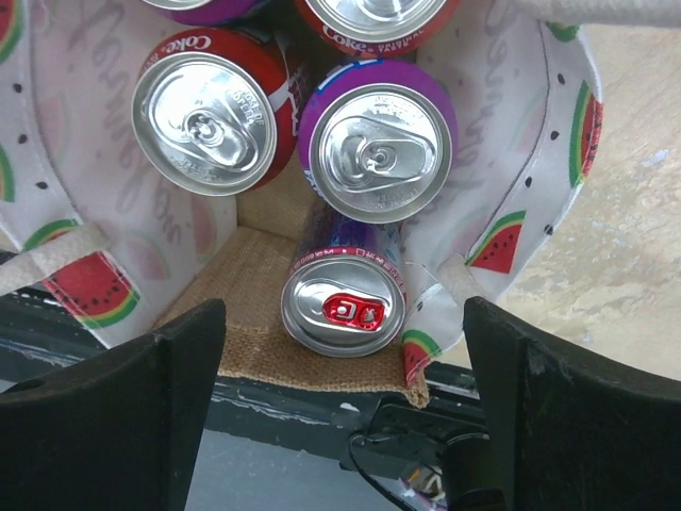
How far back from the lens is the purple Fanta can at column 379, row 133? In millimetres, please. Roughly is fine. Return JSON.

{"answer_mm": 153}

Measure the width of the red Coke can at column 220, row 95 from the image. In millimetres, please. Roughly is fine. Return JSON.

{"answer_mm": 59}

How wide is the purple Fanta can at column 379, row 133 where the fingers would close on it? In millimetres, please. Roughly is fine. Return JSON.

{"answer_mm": 59}

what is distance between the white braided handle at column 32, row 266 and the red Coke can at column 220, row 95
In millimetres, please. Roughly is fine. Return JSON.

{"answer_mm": 95}

